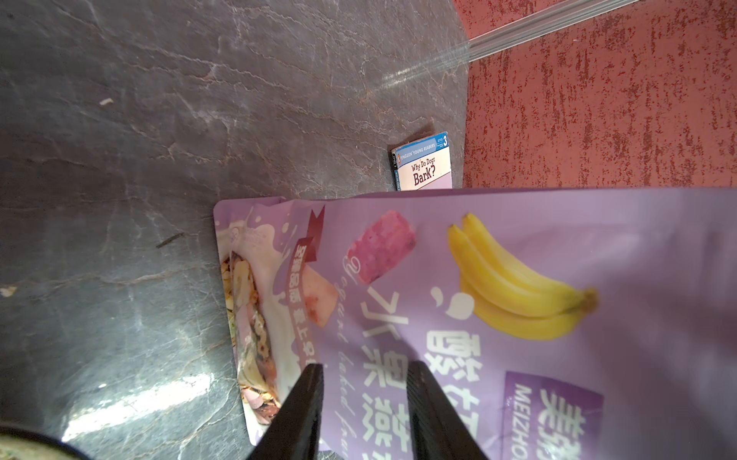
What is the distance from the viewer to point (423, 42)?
1.343 feet

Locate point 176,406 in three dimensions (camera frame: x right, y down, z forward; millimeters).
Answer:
(-113, 100, 155)

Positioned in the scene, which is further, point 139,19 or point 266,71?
point 266,71

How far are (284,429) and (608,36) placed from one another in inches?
30.20

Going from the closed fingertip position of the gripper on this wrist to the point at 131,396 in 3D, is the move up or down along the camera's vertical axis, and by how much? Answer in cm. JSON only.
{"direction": "down", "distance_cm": 3.4}

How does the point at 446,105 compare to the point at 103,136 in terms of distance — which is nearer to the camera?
the point at 103,136

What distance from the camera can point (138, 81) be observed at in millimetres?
138

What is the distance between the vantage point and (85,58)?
123 millimetres

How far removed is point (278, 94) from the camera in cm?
20.6

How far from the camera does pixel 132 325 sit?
0.453 feet

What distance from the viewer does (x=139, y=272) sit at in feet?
0.46

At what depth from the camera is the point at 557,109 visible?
538mm

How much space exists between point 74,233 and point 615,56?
780mm

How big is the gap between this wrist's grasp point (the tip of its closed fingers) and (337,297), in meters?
0.03

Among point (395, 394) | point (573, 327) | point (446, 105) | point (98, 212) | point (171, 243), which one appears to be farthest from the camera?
point (446, 105)

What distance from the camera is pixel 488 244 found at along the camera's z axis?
7.8cm

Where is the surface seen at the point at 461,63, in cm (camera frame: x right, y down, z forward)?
(20.7, -33.1, 55.5)

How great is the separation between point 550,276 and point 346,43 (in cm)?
28.5

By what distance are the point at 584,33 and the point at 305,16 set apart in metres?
0.61

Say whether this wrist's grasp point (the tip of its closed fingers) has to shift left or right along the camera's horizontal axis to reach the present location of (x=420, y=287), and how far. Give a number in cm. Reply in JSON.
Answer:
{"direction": "right", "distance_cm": 1.9}

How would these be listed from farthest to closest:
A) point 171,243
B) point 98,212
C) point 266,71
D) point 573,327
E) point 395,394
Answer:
1. point 266,71
2. point 171,243
3. point 98,212
4. point 395,394
5. point 573,327

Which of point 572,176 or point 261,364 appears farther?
point 572,176

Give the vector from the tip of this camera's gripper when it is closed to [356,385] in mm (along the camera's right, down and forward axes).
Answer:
(-4, 10, 11)

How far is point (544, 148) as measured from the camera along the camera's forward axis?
0.55m

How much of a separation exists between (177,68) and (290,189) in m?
0.10

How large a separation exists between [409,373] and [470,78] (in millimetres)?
740

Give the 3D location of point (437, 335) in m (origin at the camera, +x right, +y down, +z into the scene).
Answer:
(0.024, 0.034, 0.087)
